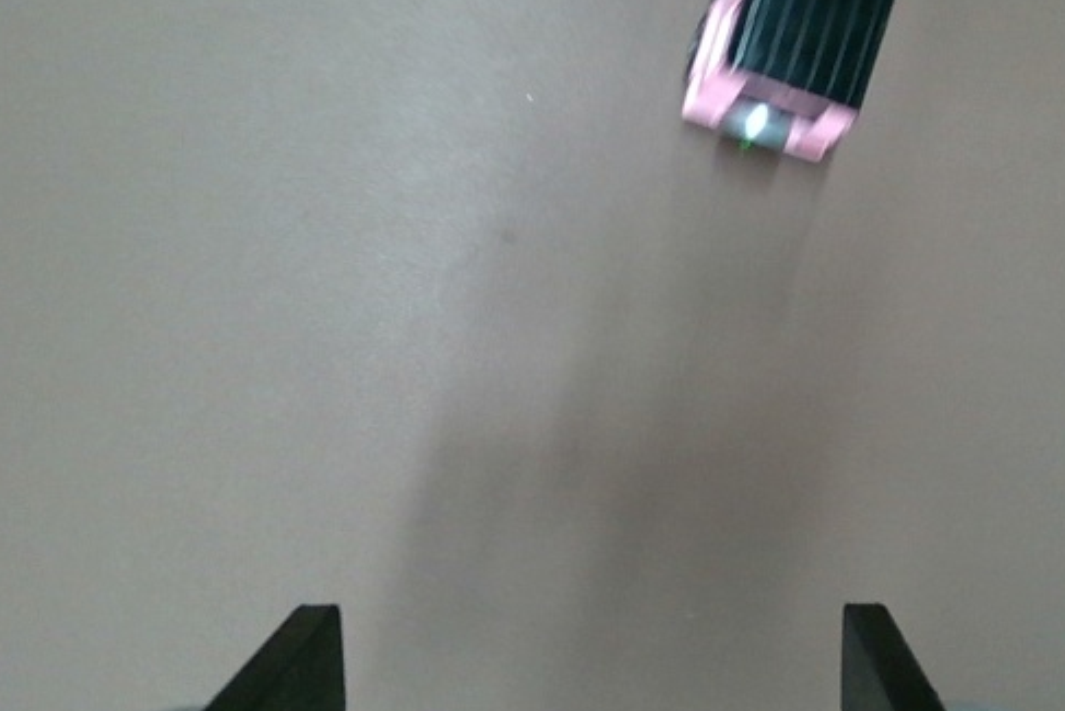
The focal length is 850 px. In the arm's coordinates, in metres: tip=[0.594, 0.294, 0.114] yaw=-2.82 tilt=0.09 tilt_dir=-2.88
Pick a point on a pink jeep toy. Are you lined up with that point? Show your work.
Pink jeep toy: at (788, 38)
Going straight down, the gripper lands at: (585, 451)
Error right in the picture ≈ 0.060 m
Error up in the picture ≈ 0.127 m
Picture right, in the arm's axes = (cos(yaw), sin(yaw)) = (cos(-2.82), sin(-2.82)) = (-0.949, -0.316)
Picture up, in the arm's axes = (-sin(yaw), cos(yaw)) = (0.316, -0.949)
Move = error right × picture right + error up × picture up = 0.060 × (-0.949, -0.316) + 0.127 × (0.316, -0.949) = (-0.017, -0.139) m
Goal = tip + move = (0.594, 0.294) + (-0.017, -0.139) = (0.577, 0.155) m
Distance to move = √((-0.017)² + (-0.139)²) = 0.140 m
Lined up (within 0.02 m)? 0.140 ≥ 0.02, so no
